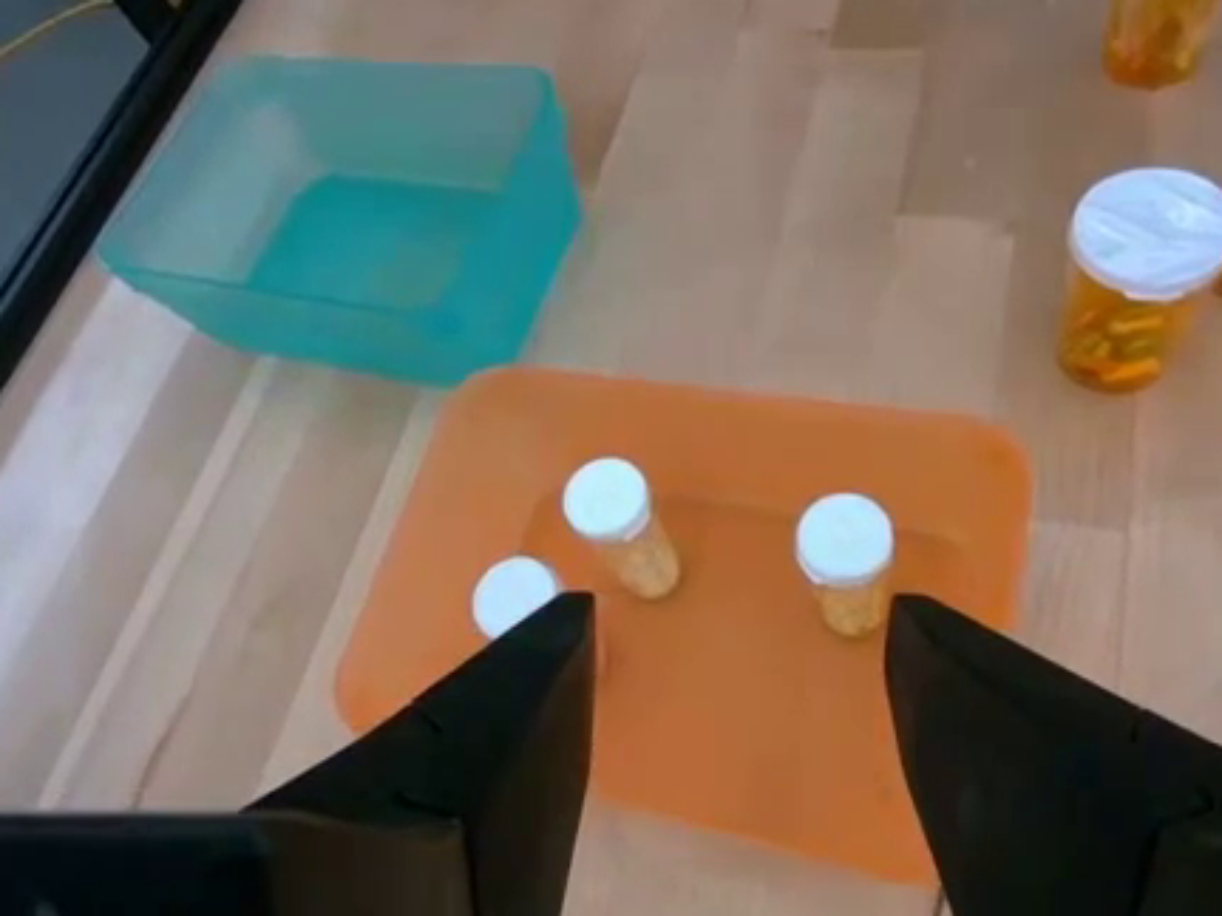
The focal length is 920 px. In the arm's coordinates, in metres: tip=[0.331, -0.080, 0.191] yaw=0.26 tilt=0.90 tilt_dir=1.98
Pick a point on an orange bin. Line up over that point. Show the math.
Orange bin: pixel (738, 699)
Where the gripper would land: (814, 887)
Offset right in the picture ~ -0.020 m
Offset up in the picture ~ 0.059 m
Picture right, in the arm's axes = (cos(yaw), sin(yaw)) = (cos(0.26), sin(0.26)) = (0.966, 0.257)
Picture up, in the arm's axes = (-sin(yaw), cos(yaw)) = (-0.257, 0.966)
Move = offset right * picture right + offset up * picture up = -0.020 * (0.966, 0.257) + 0.059 * (-0.257, 0.966) = (-0.034, 0.052) m
Target = tip + move = (0.331, -0.080) + (-0.034, 0.052) = (0.297, -0.028) m
Length of the move = sqrt((-0.034)**2 + 0.052**2) = 0.062 m
Lined up to begin with (within 0.02 m)? 0.062 >= 0.02, so no
